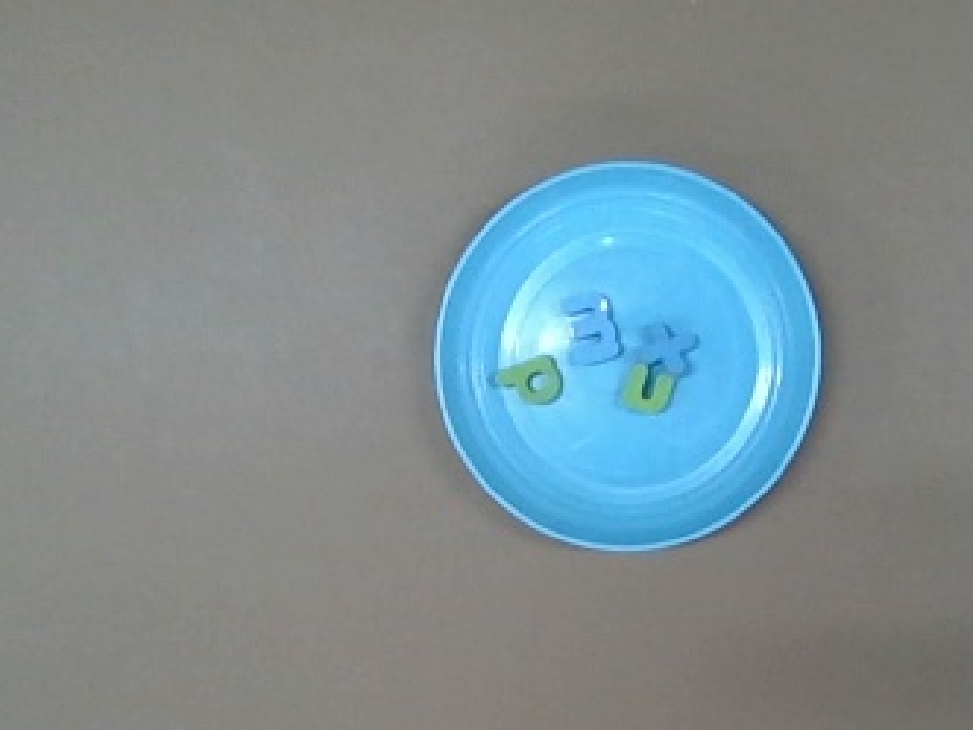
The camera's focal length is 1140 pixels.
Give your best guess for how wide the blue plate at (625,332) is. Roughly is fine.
200 mm

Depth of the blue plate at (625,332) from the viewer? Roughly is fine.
606 mm

